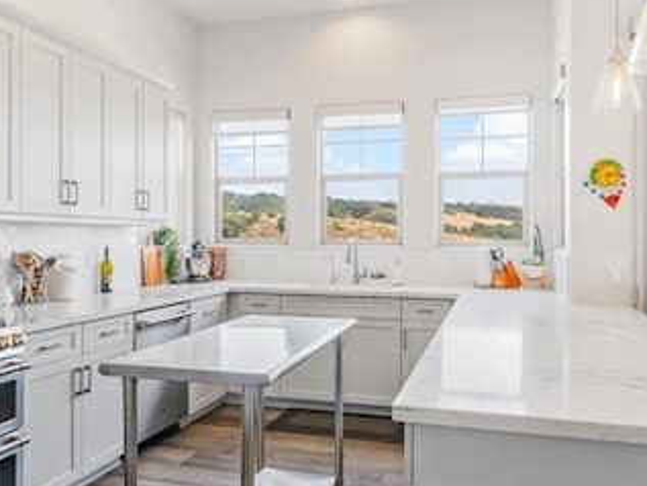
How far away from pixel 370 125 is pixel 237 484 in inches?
116

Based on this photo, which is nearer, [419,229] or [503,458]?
[503,458]

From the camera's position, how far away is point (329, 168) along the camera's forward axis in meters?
4.99

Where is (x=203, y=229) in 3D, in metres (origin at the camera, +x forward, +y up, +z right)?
(5.27, 0.12, -1.04)

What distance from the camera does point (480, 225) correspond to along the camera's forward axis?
15.2ft

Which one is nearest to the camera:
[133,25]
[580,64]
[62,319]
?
[62,319]

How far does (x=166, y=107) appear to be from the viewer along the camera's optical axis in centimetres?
436

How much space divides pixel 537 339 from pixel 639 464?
987 millimetres

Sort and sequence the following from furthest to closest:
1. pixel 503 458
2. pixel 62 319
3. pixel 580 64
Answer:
pixel 580 64 > pixel 62 319 > pixel 503 458

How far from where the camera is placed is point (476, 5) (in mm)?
4530

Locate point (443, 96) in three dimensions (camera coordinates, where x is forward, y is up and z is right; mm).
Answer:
(4628, 1141, 947)

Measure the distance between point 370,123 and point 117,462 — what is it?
307 centimetres

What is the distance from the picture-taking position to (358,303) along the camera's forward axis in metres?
4.23

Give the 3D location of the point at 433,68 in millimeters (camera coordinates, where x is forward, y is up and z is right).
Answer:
(4645, 1368, 870)

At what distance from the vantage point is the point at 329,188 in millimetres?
5002

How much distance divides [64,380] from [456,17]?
371cm

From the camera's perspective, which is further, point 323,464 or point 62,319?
point 323,464

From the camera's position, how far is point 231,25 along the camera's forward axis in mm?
5148

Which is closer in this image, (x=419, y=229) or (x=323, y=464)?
(x=323, y=464)

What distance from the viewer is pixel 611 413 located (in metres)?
1.30

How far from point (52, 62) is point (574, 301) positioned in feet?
10.4

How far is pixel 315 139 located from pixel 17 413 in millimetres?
3124

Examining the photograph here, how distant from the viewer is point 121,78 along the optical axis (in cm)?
384
